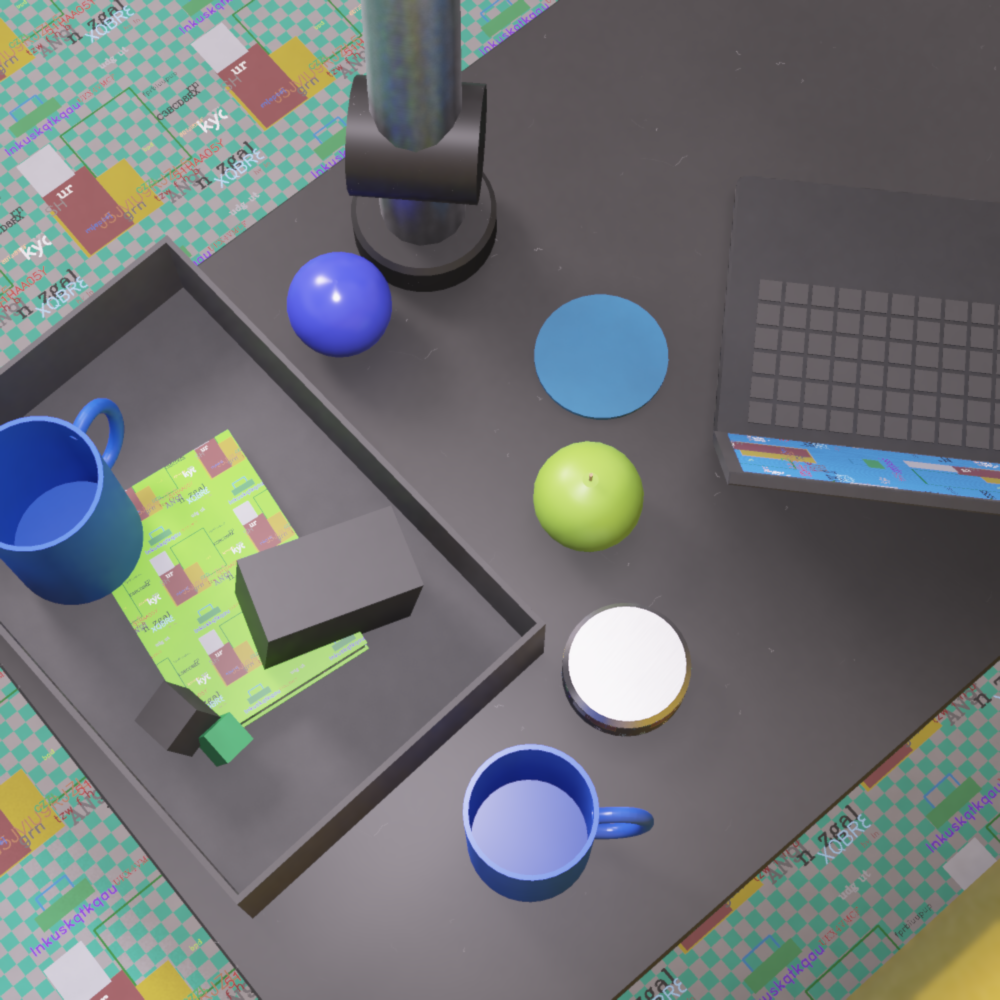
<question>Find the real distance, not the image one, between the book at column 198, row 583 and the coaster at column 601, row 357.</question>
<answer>0.33 m</answer>
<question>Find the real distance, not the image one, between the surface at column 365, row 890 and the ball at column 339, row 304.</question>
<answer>0.39 m</answer>
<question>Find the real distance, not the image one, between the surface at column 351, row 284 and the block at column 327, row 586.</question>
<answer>0.22 m</answer>
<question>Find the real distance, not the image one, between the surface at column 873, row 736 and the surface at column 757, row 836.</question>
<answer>0.10 m</answer>
